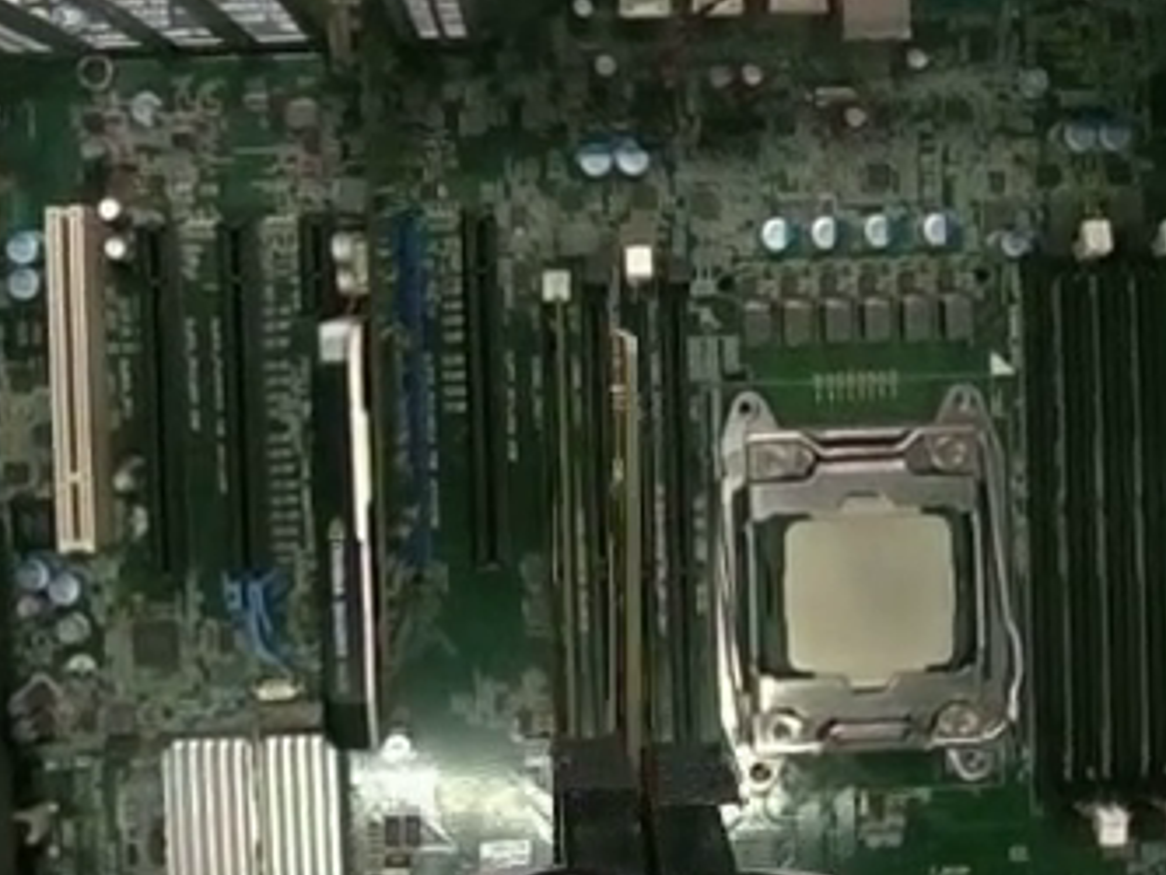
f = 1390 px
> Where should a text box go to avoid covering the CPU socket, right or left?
left
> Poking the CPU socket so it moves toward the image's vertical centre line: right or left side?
right
